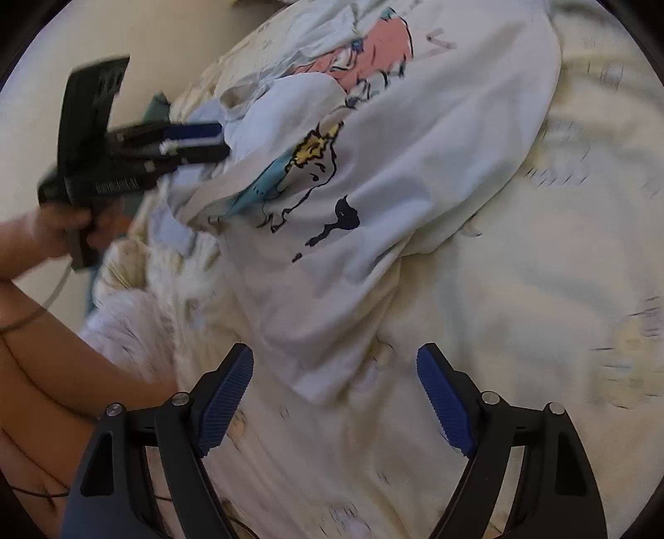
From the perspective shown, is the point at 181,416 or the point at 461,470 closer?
the point at 181,416

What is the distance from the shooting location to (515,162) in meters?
0.114

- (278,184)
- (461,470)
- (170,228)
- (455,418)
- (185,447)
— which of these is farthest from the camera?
(170,228)

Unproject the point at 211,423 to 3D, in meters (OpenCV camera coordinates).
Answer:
(-0.039, 0.048, 0.066)

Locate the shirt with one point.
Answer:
(415, 145)

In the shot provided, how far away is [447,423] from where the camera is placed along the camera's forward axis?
2.92 inches

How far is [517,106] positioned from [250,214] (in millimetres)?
248

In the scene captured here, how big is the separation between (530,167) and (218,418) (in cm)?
20.3

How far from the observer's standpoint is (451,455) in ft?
0.343

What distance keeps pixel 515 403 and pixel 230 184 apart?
27.2 centimetres

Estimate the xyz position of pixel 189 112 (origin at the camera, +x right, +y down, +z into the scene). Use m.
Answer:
(-0.427, -0.488, 0.559)

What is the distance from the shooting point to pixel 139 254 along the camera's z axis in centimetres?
51.5

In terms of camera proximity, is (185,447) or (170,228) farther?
(170,228)

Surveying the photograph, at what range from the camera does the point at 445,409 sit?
78 millimetres

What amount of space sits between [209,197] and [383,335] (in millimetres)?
195

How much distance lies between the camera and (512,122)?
11.1cm

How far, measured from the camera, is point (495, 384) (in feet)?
0.334

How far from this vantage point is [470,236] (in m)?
0.130
